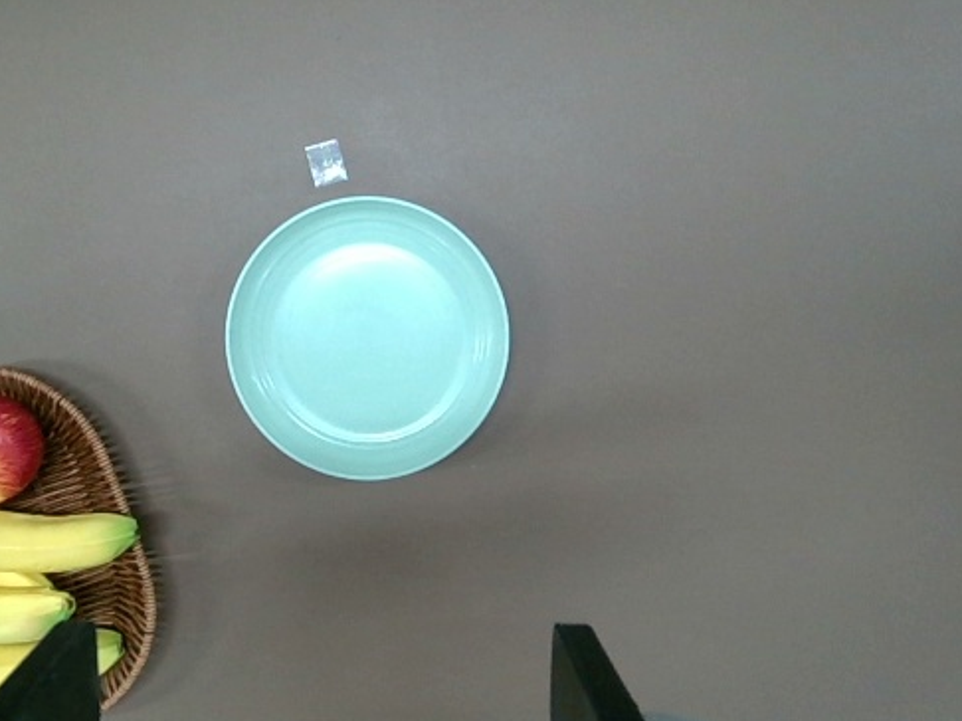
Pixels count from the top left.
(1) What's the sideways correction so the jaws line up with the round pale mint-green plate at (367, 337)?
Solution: Just about 0.3 cm to the right.
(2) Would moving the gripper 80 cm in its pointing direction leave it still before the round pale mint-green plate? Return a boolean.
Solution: False
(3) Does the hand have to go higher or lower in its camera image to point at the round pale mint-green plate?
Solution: Shift up.
